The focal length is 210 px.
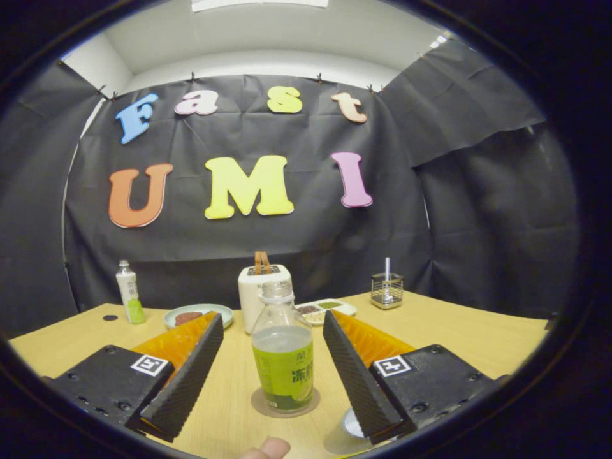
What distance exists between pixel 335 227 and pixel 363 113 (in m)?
0.85

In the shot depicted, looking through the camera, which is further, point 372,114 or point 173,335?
point 372,114

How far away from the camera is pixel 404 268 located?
877 millimetres

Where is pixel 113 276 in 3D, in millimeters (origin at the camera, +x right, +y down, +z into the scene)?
(-739, 210, 508)

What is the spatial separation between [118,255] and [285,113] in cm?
105.5

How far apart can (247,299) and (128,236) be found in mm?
592

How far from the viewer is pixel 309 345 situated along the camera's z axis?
17.7 centimetres

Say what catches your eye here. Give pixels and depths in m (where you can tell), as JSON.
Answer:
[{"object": "white toaster", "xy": [254, 293]}, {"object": "black cloth wall", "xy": [246, 242], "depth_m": 0.707}, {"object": "wire holder", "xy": [387, 290]}, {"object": "clear cup", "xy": [349, 424]}, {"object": "pale green plate", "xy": [202, 308], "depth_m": 0.544}, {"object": "round coaster", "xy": [262, 406]}]

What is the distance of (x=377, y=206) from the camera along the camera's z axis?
895 millimetres

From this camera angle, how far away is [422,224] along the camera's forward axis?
939mm

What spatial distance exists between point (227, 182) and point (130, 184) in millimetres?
439

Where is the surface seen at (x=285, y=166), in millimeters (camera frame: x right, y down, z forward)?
(-77, -297, 809)

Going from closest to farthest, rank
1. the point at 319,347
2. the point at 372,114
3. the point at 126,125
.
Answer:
1. the point at 319,347
2. the point at 126,125
3. the point at 372,114

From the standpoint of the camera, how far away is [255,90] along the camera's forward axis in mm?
844

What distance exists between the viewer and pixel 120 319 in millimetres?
367

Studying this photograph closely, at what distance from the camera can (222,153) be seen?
0.74 meters

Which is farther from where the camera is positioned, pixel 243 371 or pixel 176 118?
pixel 176 118

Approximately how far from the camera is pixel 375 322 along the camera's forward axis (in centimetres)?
42.9
